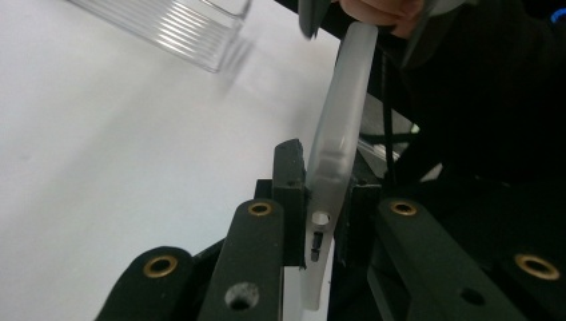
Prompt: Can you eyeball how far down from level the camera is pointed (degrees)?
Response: 48 degrees

